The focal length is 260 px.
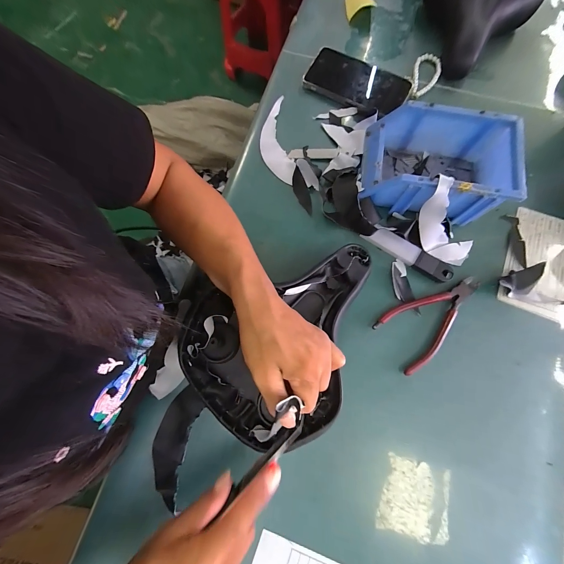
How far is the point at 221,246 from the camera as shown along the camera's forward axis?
24.7 centimetres

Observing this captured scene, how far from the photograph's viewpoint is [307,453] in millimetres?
304

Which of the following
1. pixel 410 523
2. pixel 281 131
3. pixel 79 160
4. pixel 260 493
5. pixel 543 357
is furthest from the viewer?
pixel 281 131

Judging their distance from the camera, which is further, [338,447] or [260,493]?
[338,447]

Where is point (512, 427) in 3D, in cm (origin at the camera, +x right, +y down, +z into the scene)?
(26.9, 17.0, 30.3)

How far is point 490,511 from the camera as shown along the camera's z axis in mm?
286

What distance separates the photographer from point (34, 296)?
0.137 meters

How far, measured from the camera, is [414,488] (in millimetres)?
289

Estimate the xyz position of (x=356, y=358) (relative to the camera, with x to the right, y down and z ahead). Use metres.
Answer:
(0.093, 0.096, 0.327)

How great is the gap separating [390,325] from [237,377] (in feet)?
0.658

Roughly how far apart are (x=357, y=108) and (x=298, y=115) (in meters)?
0.094

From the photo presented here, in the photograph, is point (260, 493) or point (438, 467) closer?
point (260, 493)

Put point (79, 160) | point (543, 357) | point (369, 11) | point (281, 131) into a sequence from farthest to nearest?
point (369, 11)
point (281, 131)
point (543, 357)
point (79, 160)

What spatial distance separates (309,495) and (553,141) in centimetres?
64.2

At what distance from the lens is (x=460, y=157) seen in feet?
1.291

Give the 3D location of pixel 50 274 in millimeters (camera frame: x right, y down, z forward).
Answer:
(-123, -4, 137)

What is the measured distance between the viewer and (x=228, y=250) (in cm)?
24.5

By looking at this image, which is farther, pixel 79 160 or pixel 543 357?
pixel 543 357

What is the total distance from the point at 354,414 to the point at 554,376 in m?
0.252

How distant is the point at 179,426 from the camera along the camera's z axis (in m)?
0.305

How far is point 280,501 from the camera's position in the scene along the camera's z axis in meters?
0.287

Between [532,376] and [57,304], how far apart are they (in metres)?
0.480

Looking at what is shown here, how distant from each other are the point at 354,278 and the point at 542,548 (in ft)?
1.145
